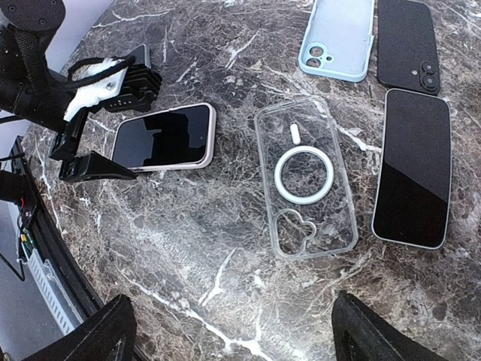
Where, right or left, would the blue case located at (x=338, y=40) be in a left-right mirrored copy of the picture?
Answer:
Left.
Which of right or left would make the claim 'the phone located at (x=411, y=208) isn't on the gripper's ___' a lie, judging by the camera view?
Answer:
Right.
